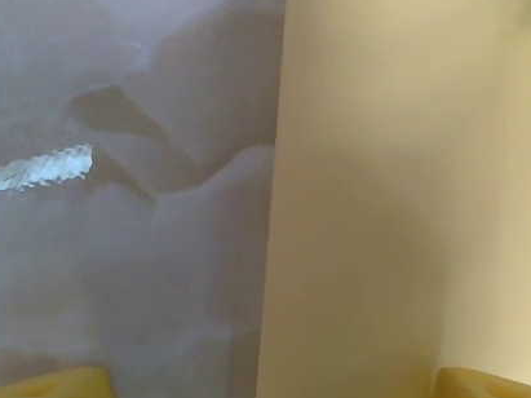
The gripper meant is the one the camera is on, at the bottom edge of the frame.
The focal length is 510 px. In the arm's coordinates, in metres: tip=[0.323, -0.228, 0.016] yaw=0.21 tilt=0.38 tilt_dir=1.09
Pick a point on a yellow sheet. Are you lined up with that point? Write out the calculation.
Yellow sheet: pixel (465, 164)
Going straight down, the gripper lands at: (265, 378)
Error right in the picture ≈ 0.038 m
Error up in the picture ≈ 0.041 m
Picture right, in the arm's axes = (cos(yaw), sin(yaw)) = (cos(0.21), sin(0.21)) = (0.978, 0.208)
Picture up, in the arm's axes = (-sin(yaw), cos(yaw)) = (-0.208, 0.978)
Move = error right · picture right + error up · picture up = 0.038 · (0.978, 0.208) + 0.041 · (-0.208, 0.978) = (0.029, 0.048) m
Goal = tip + move = (0.323, -0.228) + (0.029, 0.048) = (0.352, -0.180) m
Length of the move = √(0.029² + 0.048²) = 0.056 m
Lined up (within 0.02 m)? 0.056 ≥ 0.02, so no
